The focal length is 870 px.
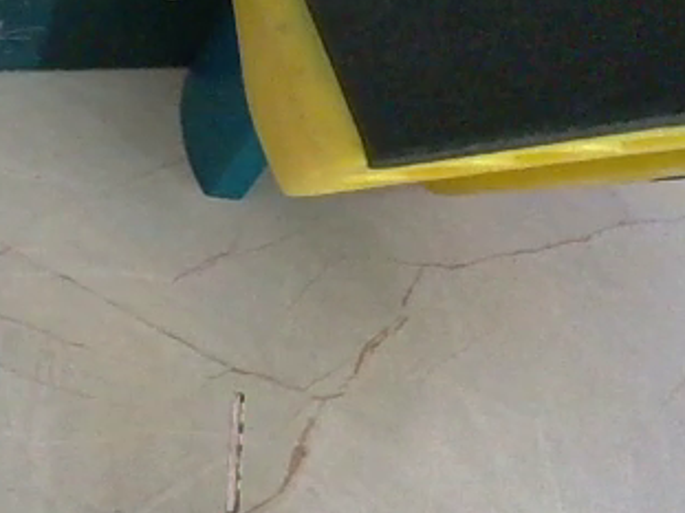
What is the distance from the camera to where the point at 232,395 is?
12.0cm

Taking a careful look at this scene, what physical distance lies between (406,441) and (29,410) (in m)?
0.057

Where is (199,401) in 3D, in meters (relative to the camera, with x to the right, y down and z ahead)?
(-0.020, 0.020, 0.117)

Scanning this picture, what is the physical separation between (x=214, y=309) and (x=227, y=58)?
0.037 m

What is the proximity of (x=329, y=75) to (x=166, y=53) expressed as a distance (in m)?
0.069

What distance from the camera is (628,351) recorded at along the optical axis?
17.1cm

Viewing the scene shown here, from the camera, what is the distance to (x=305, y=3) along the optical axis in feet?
0.263

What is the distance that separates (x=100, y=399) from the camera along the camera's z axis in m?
0.109

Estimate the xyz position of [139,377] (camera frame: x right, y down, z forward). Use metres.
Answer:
(-0.027, 0.016, 0.114)

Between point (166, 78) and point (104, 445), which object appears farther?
point (166, 78)

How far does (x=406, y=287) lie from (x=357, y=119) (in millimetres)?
74

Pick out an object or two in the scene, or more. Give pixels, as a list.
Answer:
- thin silver key [236,472]

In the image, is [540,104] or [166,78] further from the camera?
[166,78]

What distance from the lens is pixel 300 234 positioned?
0.142 metres

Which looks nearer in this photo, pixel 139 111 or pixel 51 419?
pixel 51 419

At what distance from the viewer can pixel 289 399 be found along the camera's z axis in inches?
4.92

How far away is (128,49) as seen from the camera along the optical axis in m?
0.135

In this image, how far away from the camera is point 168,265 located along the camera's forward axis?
0.410ft
